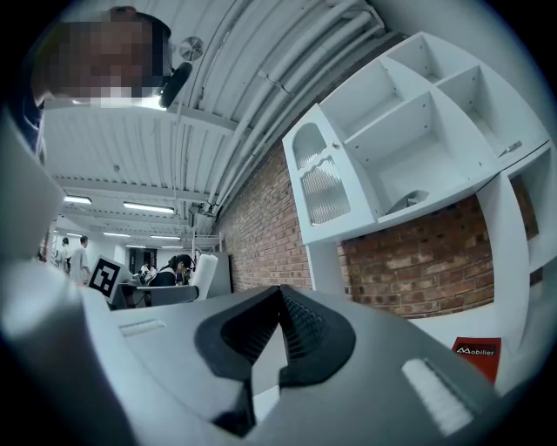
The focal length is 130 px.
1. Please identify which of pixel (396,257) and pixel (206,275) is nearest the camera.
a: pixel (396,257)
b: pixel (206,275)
b: pixel (206,275)
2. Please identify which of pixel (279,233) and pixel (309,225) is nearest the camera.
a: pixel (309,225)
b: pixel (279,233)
a: pixel (309,225)
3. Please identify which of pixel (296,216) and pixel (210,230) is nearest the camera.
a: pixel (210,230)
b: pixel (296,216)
b: pixel (296,216)
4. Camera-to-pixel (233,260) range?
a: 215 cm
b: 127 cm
a: 215 cm
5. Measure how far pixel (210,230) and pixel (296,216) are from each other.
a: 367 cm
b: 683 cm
a: 367 cm
